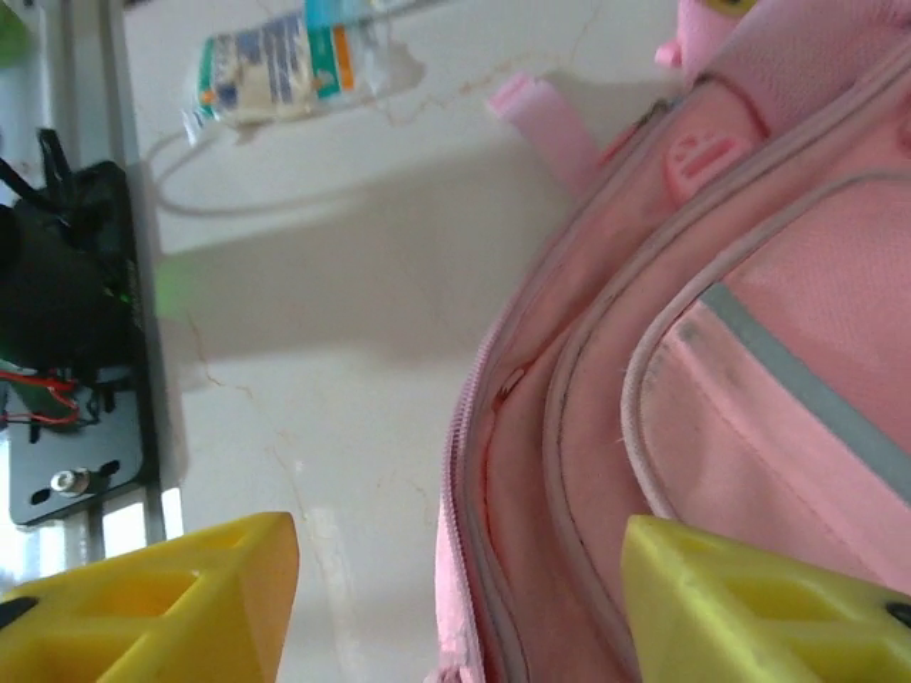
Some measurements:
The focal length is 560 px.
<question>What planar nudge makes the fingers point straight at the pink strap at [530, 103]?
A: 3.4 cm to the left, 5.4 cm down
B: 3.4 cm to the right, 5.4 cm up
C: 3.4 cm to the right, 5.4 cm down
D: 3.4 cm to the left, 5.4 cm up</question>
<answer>B</answer>
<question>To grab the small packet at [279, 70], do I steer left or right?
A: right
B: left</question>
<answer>B</answer>
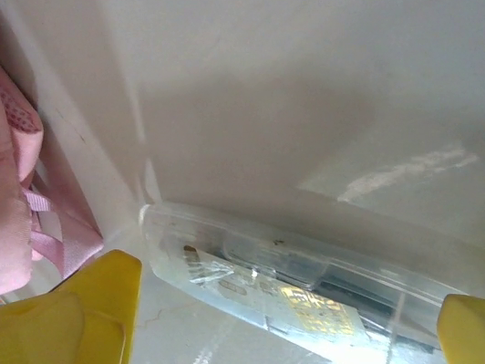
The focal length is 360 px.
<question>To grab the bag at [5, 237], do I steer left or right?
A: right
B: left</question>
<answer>B</answer>
